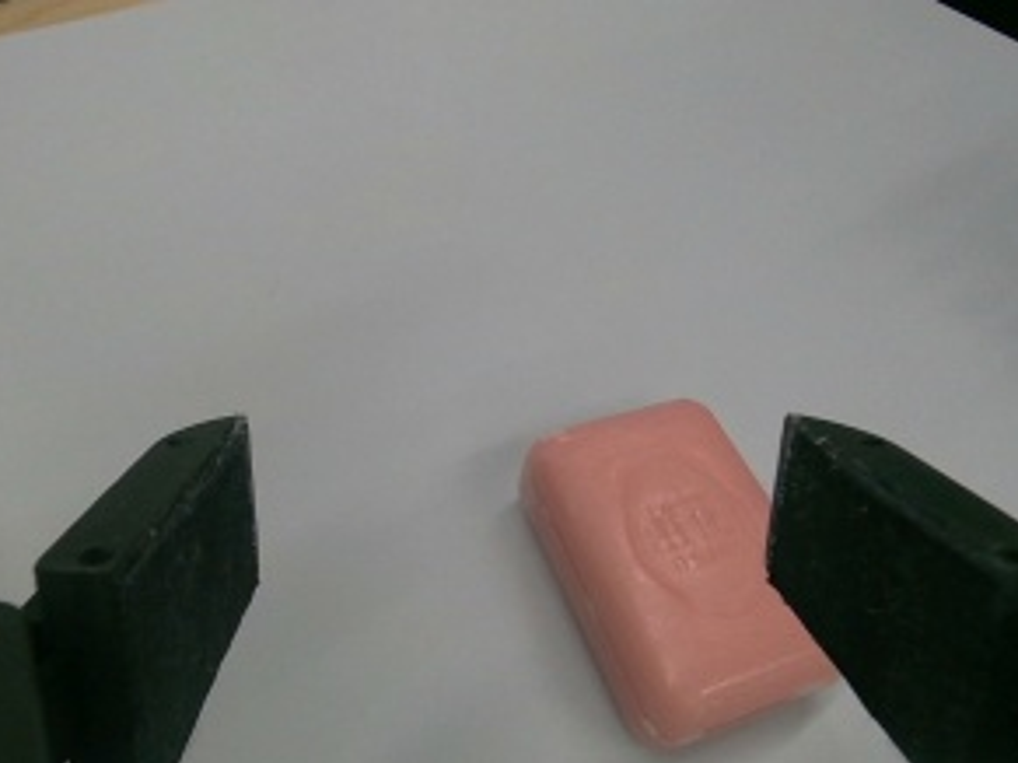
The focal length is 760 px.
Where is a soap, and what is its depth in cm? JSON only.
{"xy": [669, 561], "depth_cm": 17.1}
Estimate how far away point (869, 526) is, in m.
0.081
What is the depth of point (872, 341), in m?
0.260
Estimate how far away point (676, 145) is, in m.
0.319
